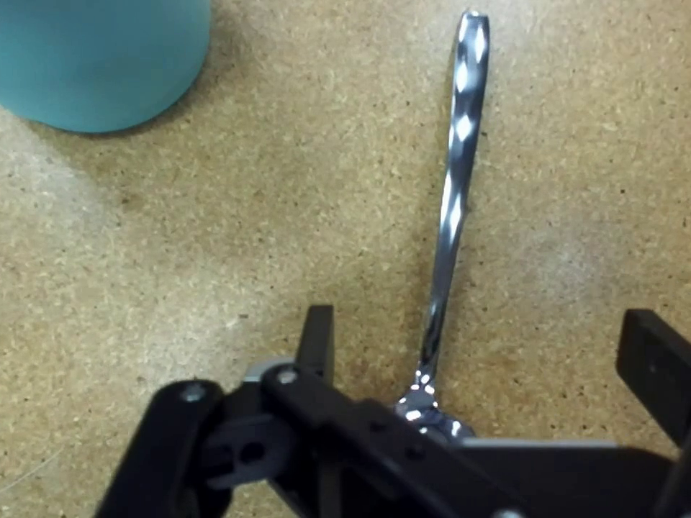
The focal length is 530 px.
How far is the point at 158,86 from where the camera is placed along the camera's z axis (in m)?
0.191

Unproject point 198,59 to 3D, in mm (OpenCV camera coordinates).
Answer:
(-54, -75, 202)

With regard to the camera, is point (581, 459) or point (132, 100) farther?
point (132, 100)

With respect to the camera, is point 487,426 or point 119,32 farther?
point 487,426

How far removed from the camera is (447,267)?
19.5cm

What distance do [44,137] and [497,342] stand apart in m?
0.186

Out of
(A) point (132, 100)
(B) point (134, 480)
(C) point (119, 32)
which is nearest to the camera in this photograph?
(B) point (134, 480)

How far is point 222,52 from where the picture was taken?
21.3 cm

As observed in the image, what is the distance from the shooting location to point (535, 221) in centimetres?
20.6

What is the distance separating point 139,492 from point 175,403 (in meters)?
0.023

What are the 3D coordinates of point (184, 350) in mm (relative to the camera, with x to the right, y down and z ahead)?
(-57, 33, 193)

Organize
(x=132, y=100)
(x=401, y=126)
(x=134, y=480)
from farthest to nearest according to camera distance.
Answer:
(x=401, y=126)
(x=132, y=100)
(x=134, y=480)

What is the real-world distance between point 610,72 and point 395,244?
0.394 ft

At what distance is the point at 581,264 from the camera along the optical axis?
204mm

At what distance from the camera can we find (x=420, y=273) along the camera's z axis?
200 millimetres

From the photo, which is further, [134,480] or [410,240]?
[410,240]

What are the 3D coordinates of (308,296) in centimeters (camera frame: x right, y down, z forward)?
(-1.4, 1.4, 19.8)

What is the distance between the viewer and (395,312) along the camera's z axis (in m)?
0.197

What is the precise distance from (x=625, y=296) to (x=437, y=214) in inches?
3.20

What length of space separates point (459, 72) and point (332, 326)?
0.411ft

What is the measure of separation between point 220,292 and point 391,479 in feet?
0.427

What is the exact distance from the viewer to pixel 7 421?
0.187 m

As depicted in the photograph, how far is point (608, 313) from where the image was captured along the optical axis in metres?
0.200
